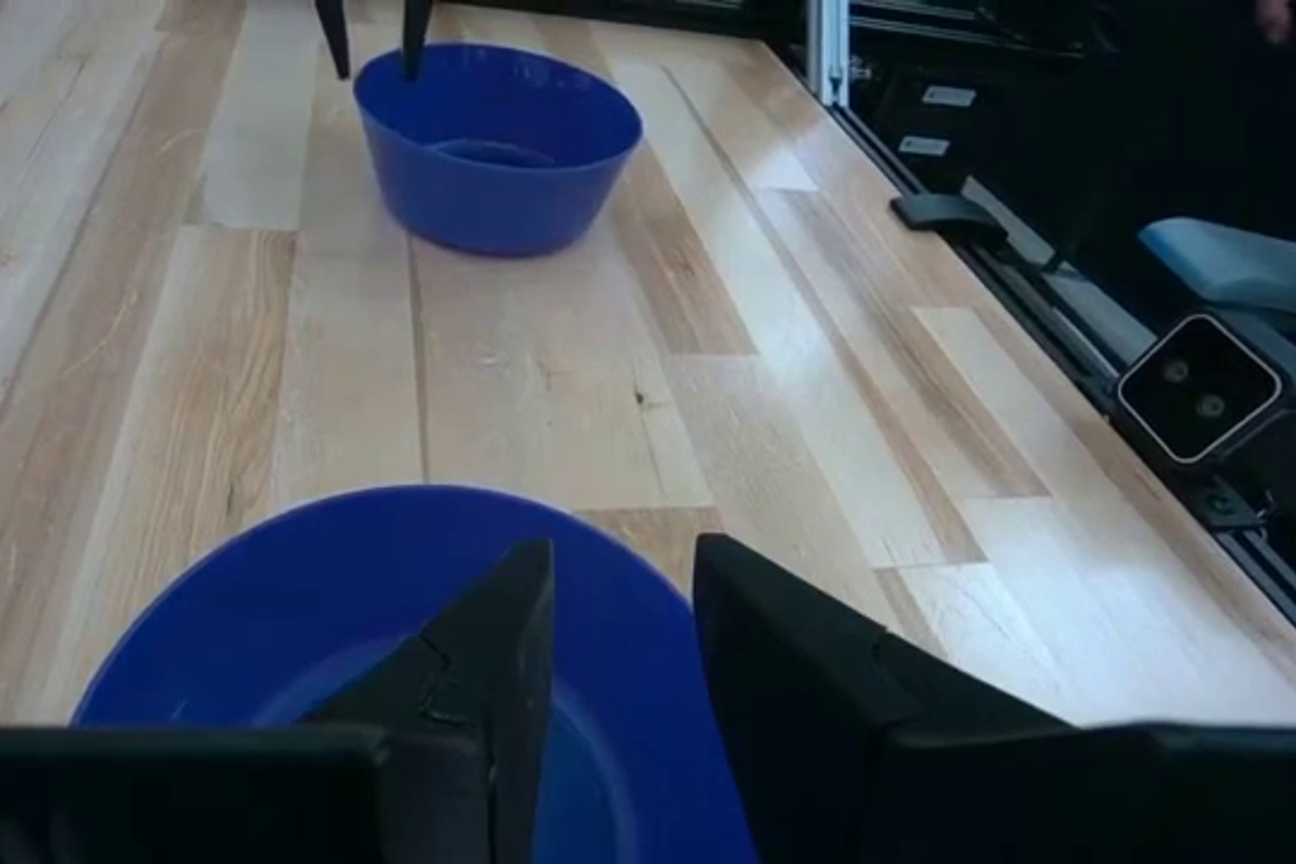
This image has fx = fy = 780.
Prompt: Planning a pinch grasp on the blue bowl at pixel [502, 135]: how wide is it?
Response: roughly 9.9 centimeters

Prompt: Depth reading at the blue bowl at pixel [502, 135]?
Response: roughly 37.8 centimeters

